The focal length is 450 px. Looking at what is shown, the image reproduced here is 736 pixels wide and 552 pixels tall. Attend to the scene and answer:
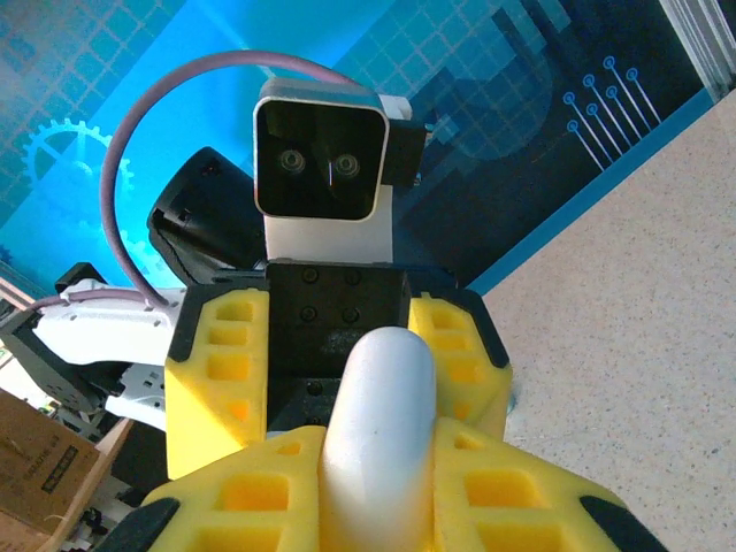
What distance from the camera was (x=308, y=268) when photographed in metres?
0.169

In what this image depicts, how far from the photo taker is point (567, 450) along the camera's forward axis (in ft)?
1.440

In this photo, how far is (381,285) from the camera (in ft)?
0.567

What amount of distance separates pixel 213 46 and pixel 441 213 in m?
0.418

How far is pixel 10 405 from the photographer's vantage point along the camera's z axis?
5.611 ft

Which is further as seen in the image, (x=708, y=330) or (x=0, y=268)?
(x=0, y=268)

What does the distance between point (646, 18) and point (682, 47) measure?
0.076 m

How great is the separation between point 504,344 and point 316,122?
529 millimetres

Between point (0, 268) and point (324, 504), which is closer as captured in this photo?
point (324, 504)

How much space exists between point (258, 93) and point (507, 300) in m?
0.476

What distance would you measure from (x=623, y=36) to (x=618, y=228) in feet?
0.986

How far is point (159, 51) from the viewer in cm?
61.9

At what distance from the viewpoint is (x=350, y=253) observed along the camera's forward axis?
7.29 inches

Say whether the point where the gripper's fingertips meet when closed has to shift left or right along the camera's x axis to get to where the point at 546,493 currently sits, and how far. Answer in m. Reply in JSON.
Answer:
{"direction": "right", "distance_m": 0.025}

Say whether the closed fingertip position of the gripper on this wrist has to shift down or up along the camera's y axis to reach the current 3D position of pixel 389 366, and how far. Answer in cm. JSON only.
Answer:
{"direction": "up", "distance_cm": 1.7}

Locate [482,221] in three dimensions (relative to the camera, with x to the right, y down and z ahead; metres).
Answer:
(0.190, -0.100, 0.758)

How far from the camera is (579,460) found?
0.423m

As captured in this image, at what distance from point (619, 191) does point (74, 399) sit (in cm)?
73.6

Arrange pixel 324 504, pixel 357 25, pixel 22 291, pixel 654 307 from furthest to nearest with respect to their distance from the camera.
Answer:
1. pixel 22 291
2. pixel 357 25
3. pixel 654 307
4. pixel 324 504

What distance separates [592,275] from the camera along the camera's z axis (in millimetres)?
579

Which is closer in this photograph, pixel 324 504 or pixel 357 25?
pixel 324 504

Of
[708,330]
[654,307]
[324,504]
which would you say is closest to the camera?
[324,504]

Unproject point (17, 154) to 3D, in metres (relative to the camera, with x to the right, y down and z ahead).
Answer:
(-0.517, -0.185, 0.655)

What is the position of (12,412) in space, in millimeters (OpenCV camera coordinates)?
(-1360, 501, 1695)

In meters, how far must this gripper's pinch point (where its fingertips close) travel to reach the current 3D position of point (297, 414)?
0.077

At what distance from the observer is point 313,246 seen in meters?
0.181

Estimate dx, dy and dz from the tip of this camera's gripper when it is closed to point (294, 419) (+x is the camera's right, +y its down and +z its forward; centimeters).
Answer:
(-2.8, 1.5, 6.9)
